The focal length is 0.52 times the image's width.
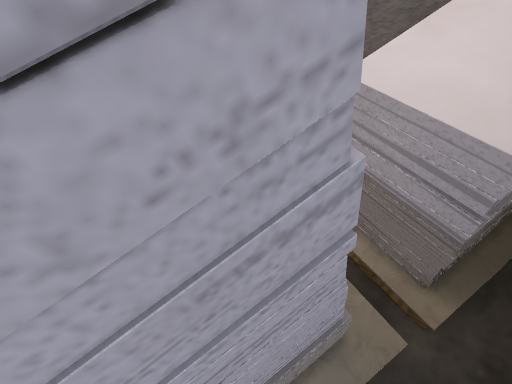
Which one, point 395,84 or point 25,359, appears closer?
point 25,359

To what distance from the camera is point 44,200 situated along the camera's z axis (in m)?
0.097

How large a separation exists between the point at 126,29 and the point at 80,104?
2.7cm

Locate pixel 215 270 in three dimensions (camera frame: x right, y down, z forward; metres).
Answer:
(-0.028, 0.054, 0.190)

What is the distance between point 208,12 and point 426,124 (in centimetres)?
60.5

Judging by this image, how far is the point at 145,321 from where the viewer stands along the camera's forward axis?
0.591ft

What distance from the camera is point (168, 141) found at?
0.364 feet

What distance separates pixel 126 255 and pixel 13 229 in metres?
0.051

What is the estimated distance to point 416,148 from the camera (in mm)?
625

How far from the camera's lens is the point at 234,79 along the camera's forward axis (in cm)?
11.1

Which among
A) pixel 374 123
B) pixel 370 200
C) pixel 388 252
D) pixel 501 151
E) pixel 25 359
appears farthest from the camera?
pixel 388 252

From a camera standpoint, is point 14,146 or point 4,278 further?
point 4,278

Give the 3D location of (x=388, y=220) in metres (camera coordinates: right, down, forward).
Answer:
(0.453, 0.097, 0.939)

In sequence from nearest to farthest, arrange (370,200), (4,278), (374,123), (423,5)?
(4,278) → (374,123) → (370,200) → (423,5)

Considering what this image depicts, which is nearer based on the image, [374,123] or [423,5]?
[374,123]

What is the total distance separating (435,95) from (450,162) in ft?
0.468

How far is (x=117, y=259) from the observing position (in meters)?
0.139

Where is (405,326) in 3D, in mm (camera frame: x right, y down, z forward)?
(589, 530, 1082)

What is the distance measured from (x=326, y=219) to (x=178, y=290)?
0.447 feet

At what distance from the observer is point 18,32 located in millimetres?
63

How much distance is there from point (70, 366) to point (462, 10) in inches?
40.42

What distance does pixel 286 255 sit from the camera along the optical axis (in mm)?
244

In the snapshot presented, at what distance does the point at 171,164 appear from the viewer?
11.9cm
